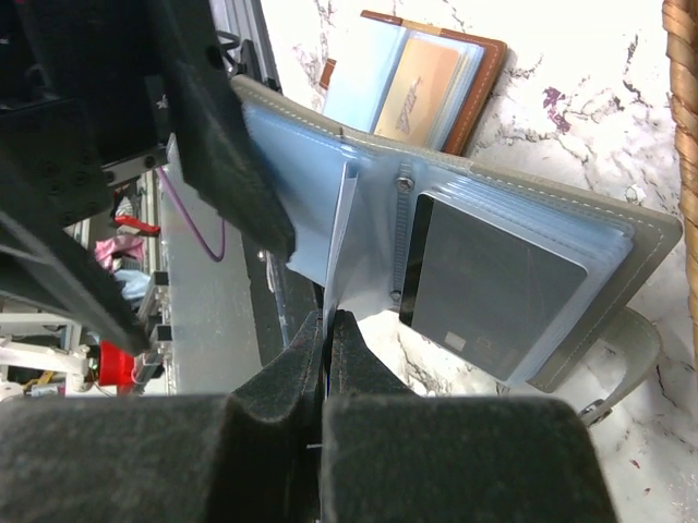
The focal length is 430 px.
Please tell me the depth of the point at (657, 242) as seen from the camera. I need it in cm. Its depth is about 11.1 cm.
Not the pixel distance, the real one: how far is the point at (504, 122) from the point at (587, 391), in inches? Around 5.2 in, point to point.
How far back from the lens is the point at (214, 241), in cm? Around 60.9 cm.
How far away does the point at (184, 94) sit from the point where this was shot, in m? That's 0.164 m.
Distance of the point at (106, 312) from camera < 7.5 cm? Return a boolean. false
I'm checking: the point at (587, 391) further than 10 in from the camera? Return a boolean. false
